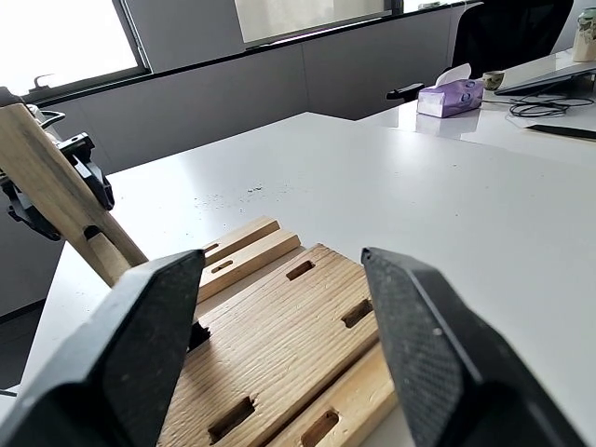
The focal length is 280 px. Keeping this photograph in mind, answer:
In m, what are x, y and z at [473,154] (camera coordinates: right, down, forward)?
(0.317, -0.149, 0.496)

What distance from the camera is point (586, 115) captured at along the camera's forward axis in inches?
21.21

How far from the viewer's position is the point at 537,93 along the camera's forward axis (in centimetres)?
68.6

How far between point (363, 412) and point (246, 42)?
1.578 m

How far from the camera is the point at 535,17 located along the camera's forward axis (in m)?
1.188

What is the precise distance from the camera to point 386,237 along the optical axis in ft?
1.184

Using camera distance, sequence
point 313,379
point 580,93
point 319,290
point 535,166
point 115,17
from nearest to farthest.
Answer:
point 313,379
point 319,290
point 535,166
point 580,93
point 115,17

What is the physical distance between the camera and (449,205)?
1.280 feet

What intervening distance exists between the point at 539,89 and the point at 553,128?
263 millimetres

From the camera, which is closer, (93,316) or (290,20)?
(93,316)

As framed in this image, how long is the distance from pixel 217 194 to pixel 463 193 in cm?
43.4

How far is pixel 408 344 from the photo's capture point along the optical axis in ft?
0.224

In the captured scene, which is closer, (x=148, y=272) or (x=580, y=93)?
(x=148, y=272)

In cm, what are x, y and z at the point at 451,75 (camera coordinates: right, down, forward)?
(38.6, -39.8, 68.8)

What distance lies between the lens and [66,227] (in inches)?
8.15

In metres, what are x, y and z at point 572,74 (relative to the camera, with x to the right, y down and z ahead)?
(0.615, -0.361, 0.606)

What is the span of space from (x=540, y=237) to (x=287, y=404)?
1.057ft

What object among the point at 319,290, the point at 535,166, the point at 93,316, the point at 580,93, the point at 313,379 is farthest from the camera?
the point at 580,93

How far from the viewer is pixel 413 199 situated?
41.8 centimetres

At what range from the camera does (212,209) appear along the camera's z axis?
0.522 metres

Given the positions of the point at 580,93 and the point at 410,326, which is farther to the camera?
the point at 580,93

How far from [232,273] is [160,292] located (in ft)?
0.881

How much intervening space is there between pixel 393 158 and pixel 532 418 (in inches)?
22.05
